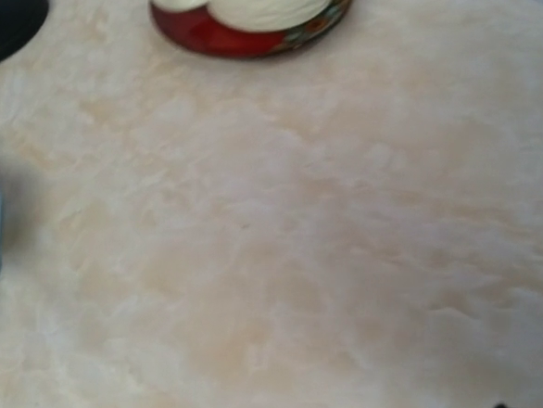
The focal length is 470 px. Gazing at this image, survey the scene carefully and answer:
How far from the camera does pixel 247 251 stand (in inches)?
10.51

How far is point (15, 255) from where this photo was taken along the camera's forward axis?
280mm

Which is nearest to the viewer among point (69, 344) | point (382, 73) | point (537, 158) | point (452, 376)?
point (452, 376)

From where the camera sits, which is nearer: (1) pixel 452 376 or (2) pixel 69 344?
(1) pixel 452 376

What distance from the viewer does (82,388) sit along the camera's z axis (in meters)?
0.240

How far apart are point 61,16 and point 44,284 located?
0.808 ft

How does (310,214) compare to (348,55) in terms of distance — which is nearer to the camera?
(310,214)

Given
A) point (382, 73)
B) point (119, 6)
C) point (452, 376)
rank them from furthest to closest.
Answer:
point (119, 6)
point (382, 73)
point (452, 376)

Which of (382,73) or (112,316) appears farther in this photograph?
(382,73)

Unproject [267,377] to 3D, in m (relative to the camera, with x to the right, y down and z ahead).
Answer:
(-0.002, 0.089, 0.235)

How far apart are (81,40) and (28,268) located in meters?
0.196

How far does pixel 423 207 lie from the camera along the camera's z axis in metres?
0.268

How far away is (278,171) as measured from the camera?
0.288 metres

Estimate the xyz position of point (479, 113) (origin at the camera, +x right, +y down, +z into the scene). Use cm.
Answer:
(13.7, -5.9, 29.3)

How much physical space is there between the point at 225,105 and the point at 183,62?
0.055 m

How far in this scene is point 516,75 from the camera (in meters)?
0.304

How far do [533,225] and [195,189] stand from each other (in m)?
0.203

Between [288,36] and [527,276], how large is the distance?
0.722 feet

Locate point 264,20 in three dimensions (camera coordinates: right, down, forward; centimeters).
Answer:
(-0.5, -12.7, 31.6)

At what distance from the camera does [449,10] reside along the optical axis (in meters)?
0.337

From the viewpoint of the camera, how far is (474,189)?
10.63 inches

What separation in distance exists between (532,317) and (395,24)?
22.6 cm

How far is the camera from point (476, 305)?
24.0 cm
